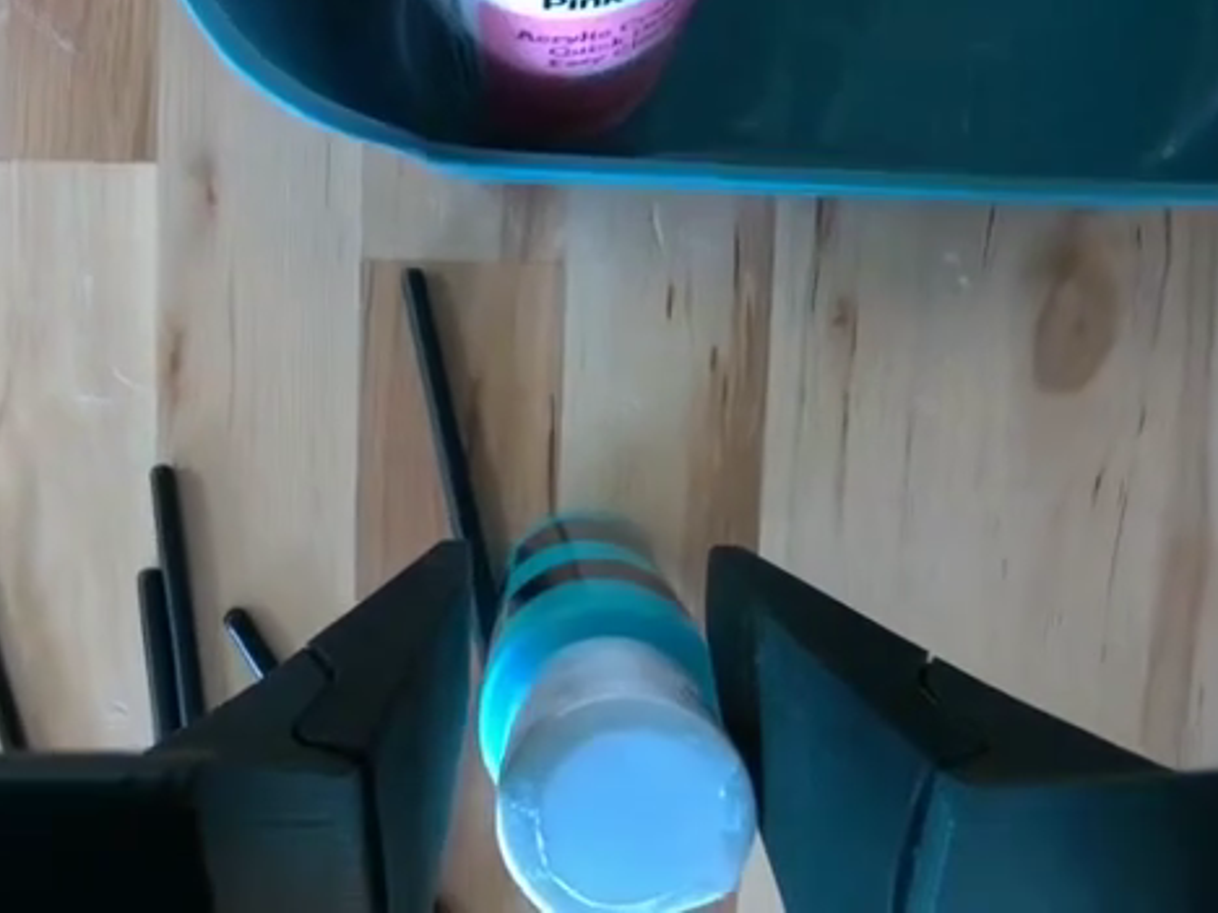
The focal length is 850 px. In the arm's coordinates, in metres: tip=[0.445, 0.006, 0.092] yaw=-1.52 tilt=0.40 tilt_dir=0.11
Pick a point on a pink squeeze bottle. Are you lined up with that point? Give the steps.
Pink squeeze bottle: pixel (571, 32)
Where the gripper would land: (592, 596)
Offset right in the picture ≈ -0.002 m
Offset up in the picture ≈ 0.075 m
Picture right, in the arm's axes = (cos(yaw), sin(yaw)) = (cos(-1.52), sin(-1.52)) = (0.051, -0.999)
Picture up, in the arm's axes = (-sin(yaw), cos(yaw)) = (0.999, 0.051)
Move = offset right × picture right + offset up × picture up = -0.002 × (0.051, -0.999) + 0.075 × (0.999, 0.051) = (0.075, 0.006) m
Target = tip + move = (0.445, 0.006) + (0.075, 0.006) = (0.520, 0.012) m
Length of the move = √(0.075² + 0.006²) = 0.075 m
Lined up (within 0.02 m)? 0.075 ≥ 0.02, so no
